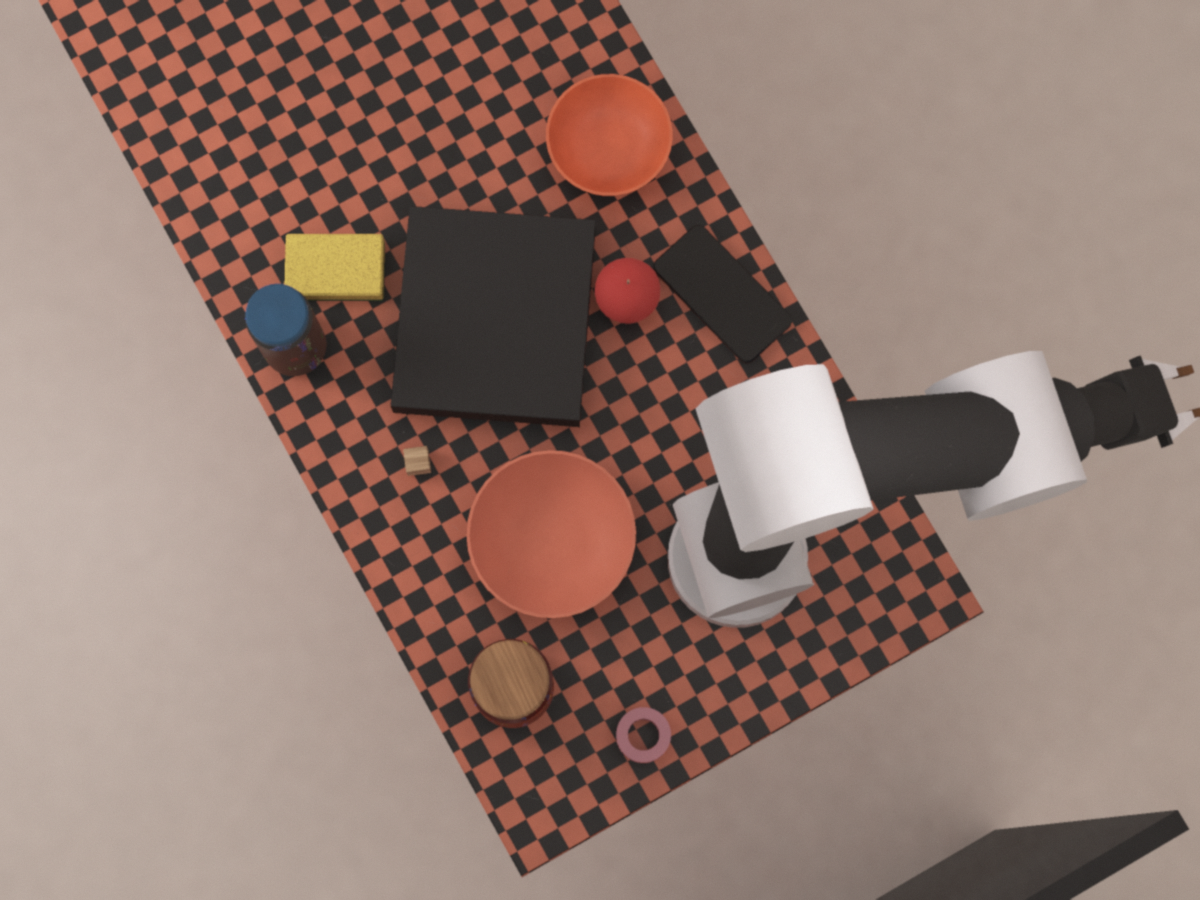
Question: Tell me the distance between the bowl located at 551,534 and the cube located at 417,460. Use centimeters.
Answer: 16 centimeters

Question: Tell me the distance between the point at 535,697 and the phone located at 722,294. Use centimeters.
Answer: 47 centimeters

Question: Tell me the distance between the point at 514,278 and the point at 1054,363. Use centimeters.
Answer: 105 centimeters

Question: Tell me the distance between the point at 590,570 and the point at 275,230. Use centimeters.
Answer: 49 centimeters

Question: Tell me the distance between the point at 569,882 and the point at 357,234. Use centimeters.
Answer: 103 centimeters

